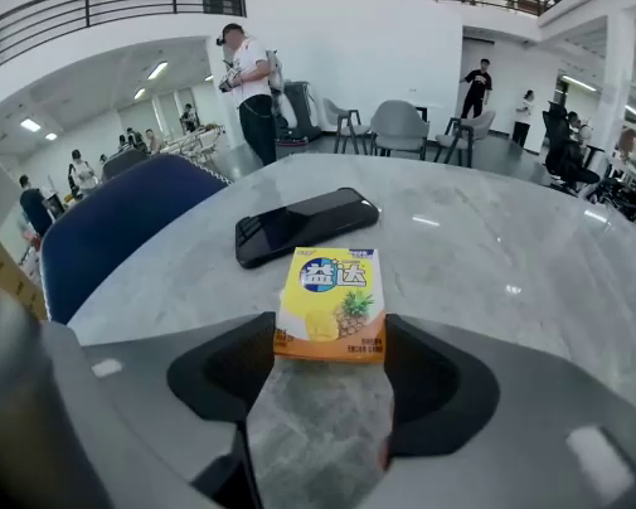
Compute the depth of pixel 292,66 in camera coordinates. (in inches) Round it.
94 inches
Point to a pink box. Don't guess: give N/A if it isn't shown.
N/A
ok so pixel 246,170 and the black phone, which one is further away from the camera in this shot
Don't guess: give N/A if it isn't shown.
Pixel 246,170
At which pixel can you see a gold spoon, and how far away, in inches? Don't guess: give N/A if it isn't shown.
N/A
